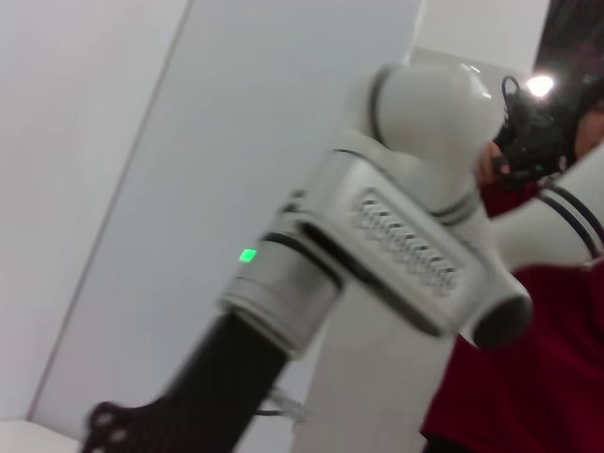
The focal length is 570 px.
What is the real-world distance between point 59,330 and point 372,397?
1.178 meters

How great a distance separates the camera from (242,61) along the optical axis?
99.5cm

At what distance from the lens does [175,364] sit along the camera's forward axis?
90.1 cm

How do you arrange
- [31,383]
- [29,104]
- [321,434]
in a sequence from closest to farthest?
[29,104], [31,383], [321,434]

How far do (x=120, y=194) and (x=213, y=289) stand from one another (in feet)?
0.728

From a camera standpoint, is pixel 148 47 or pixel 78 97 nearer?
pixel 78 97

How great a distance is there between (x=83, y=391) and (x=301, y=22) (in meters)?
0.707

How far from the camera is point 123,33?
0.850 metres

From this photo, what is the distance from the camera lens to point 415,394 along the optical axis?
72.14 inches

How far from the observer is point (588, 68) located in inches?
204.01

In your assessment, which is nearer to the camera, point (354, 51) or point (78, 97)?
point (78, 97)

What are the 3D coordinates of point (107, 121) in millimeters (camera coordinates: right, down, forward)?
(-283, -162, 870)

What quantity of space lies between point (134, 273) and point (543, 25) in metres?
1.826

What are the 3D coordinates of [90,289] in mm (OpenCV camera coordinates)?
(-328, 96, 923)

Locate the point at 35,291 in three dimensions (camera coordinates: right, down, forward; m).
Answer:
(-0.365, 0.087, 0.814)

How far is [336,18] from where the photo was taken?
100.9cm

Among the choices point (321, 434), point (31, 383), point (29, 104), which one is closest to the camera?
point (29, 104)

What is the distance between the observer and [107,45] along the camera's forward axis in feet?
2.695

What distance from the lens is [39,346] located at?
86.2 centimetres

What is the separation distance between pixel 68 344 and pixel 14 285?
17.5 centimetres

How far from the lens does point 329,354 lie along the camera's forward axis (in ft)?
6.142

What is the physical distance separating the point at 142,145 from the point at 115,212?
0.121 metres

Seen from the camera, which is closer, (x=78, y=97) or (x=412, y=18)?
(x=78, y=97)
